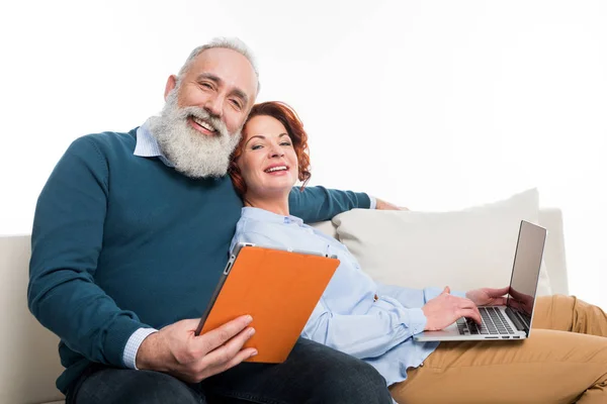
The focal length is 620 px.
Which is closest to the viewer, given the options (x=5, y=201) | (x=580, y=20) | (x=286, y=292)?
(x=286, y=292)

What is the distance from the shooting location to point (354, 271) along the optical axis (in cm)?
180

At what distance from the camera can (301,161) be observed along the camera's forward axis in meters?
2.11

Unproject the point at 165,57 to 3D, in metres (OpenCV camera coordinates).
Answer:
(-0.67, -0.70, 2.99)

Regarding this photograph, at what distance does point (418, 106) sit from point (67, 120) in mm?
1745

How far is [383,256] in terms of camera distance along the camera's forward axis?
219cm

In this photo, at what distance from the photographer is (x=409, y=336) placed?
64.3 inches

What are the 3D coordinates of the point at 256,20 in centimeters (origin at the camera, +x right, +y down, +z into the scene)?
(-24, -91, 311)

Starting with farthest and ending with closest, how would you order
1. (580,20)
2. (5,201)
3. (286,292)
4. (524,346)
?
(580,20)
(5,201)
(524,346)
(286,292)

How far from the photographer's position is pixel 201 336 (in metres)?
1.16

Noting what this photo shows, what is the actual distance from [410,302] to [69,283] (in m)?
1.08

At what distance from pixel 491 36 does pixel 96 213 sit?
255cm

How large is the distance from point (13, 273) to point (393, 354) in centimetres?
116

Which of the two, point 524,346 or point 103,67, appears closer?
point 524,346

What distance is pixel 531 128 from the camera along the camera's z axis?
335 centimetres

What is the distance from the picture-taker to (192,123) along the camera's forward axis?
178 cm

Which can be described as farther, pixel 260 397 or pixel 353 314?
pixel 353 314

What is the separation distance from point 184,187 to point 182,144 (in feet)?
0.38

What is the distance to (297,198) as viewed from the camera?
2.15 m

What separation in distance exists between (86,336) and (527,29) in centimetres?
290

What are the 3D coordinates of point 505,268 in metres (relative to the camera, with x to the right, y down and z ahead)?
(0.72, 0.24, 2.20)

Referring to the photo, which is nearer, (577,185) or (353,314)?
(353,314)

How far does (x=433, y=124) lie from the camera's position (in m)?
3.26
